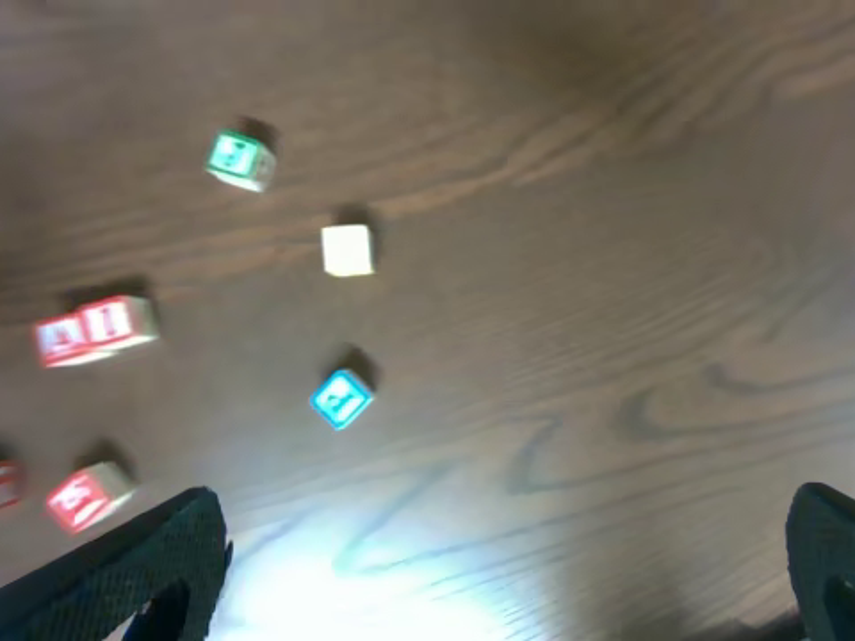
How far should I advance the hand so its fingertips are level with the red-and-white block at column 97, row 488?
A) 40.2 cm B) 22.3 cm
B
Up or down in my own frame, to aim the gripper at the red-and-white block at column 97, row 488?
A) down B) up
A
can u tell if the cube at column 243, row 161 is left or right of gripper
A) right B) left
B
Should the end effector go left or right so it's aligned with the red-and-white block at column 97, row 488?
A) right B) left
B
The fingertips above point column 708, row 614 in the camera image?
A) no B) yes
B
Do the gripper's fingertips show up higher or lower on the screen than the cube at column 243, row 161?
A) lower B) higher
A
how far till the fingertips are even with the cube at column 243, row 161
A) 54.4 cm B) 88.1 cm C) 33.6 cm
C
